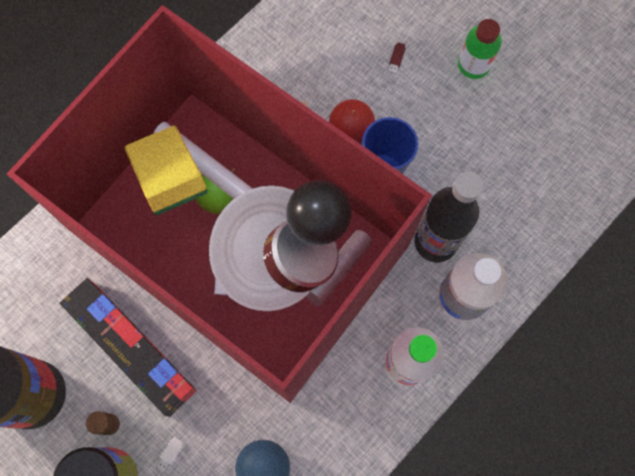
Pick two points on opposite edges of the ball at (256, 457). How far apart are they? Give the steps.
Real size: about 6.0 cm
Edges: (237, 457), (288, 457)
Size in the image = 288 - 237 = 51 px
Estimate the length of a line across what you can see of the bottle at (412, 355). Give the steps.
Real size: about 5.9 cm
Edges: (395, 339), (432, 375)
Size in the image = sqrt((432 - 395)^2 + (375 - 339)^2) = 52 px
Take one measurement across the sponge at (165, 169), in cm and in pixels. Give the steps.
Real size: about 6.7 cm
Edges: (139, 181), (191, 158)
Size in the image = sqrt((191 - 139)^2 + (181 - 158)^2) = 57 px
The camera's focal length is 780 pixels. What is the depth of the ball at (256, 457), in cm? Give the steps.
Distance from the camera = focal length * real size / size in the image = 780 * 6.0 / 51 = 91.8 cm
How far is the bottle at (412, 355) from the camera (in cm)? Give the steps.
Distance from the camera = focal length * real size / size in the image = 780 * 5.9 / 52 = 88.5 cm
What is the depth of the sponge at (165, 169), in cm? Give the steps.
Distance from the camera = focal length * real size / size in the image = 780 * 6.7 / 57 = 91.7 cm
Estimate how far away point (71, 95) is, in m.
1.87
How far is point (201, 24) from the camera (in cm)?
191.8
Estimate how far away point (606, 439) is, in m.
1.66
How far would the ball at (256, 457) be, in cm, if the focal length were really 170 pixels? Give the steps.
Distance from the camera = focal length * real size / size in the image = 170 * 6.0 / 51 = 20.0 cm
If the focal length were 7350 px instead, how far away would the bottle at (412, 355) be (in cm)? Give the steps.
Distance from the camera = focal length * real size / size in the image = 7350 * 5.9 / 52 = 833.9 cm
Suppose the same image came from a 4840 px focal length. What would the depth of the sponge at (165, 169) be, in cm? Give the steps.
Distance from the camera = focal length * real size / size in the image = 4840 * 6.7 / 57 = 568.9 cm
